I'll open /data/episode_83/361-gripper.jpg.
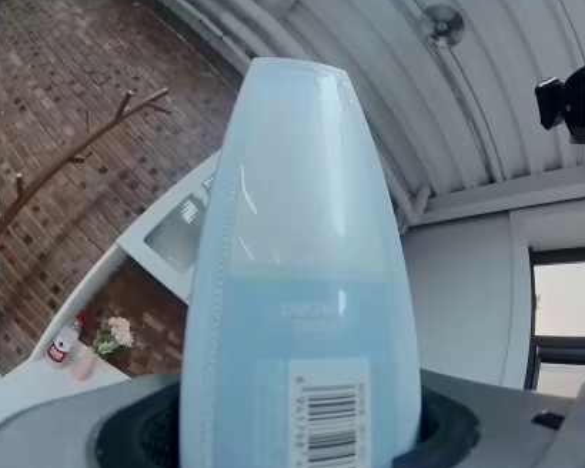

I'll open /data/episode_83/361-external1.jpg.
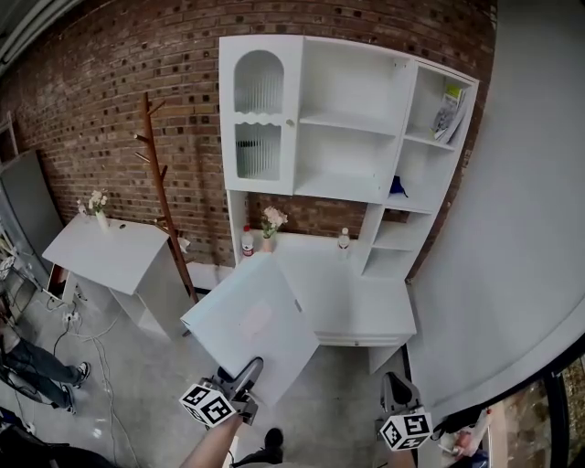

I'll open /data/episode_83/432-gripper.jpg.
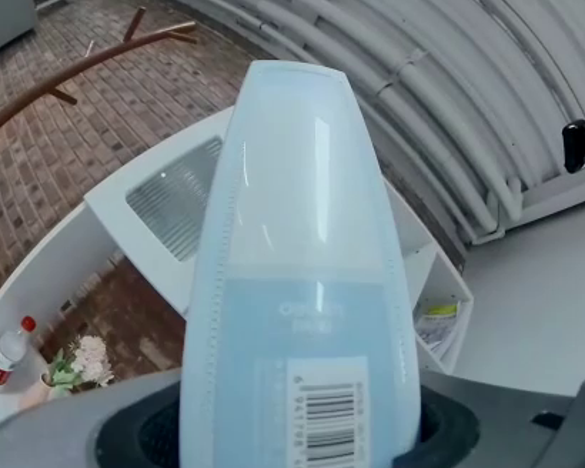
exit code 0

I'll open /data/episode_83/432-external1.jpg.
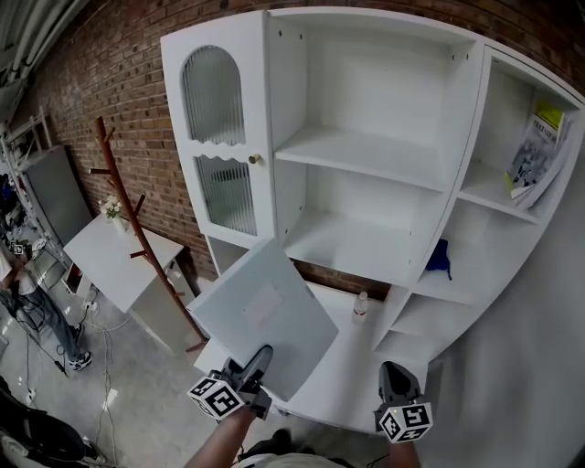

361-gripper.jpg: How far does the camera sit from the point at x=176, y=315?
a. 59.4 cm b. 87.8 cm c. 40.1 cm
b.

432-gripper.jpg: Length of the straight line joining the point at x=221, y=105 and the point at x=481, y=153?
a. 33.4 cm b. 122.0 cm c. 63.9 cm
b.

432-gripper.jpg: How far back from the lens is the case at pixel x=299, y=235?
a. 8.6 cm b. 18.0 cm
a.

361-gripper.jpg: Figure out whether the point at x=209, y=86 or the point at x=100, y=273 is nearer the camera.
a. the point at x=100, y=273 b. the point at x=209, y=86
a.

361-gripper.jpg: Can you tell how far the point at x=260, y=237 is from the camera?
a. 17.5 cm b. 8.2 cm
b.

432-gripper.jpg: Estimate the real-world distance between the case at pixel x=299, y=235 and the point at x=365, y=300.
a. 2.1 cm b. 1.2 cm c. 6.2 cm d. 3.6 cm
d.

